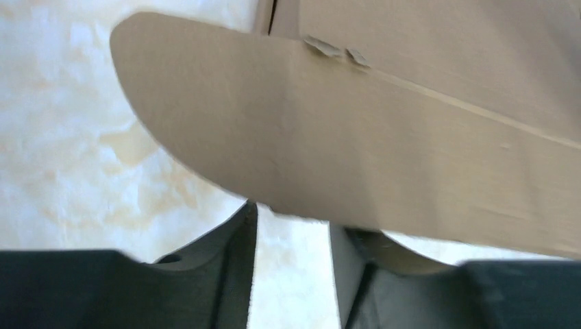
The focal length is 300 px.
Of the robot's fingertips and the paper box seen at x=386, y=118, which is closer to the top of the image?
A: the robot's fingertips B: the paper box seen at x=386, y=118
B
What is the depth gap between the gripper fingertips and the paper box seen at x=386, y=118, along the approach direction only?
8mm.
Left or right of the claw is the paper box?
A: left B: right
B
